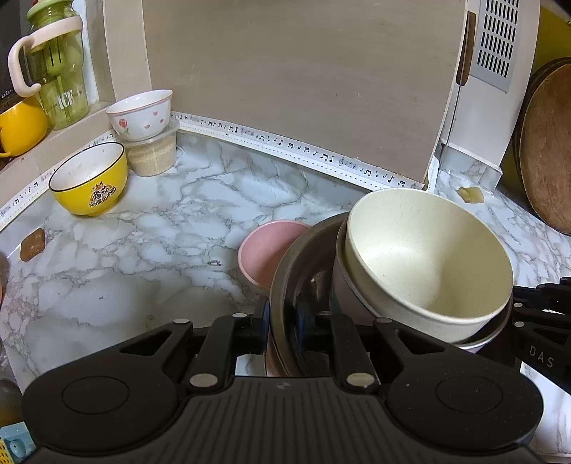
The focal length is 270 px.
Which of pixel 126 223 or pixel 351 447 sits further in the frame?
pixel 126 223

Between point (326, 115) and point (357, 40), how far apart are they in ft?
0.34

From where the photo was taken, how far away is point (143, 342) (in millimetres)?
76

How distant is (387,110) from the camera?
24.9 cm

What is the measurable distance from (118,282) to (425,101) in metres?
0.39

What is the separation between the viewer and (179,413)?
4.8 cm

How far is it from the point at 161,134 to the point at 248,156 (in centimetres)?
15.1

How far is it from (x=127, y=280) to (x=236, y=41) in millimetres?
332

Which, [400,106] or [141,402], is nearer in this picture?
[141,402]

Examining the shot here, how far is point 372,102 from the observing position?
25.3 centimetres

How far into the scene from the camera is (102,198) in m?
0.31

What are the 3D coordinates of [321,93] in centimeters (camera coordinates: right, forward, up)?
(4.5, 27.9, 16.8)

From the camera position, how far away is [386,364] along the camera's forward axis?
7.3 cm

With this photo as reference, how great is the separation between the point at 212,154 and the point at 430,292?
1.268 ft

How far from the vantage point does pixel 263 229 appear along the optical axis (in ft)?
0.79

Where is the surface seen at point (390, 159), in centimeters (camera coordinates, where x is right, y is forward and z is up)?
(12.6, 28.5, 9.1)

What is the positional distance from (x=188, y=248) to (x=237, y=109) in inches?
8.49

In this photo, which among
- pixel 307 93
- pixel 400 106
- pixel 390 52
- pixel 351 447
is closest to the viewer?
pixel 351 447

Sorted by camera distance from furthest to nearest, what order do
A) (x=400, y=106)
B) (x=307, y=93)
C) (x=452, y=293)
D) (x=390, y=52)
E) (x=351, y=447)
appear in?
(x=307, y=93) > (x=400, y=106) > (x=390, y=52) > (x=452, y=293) > (x=351, y=447)

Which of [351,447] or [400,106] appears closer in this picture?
[351,447]

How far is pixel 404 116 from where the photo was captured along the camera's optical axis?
242 mm

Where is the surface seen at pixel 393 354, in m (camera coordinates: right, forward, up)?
(0.034, 0.070, -0.036)

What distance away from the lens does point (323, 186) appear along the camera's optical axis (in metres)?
0.35
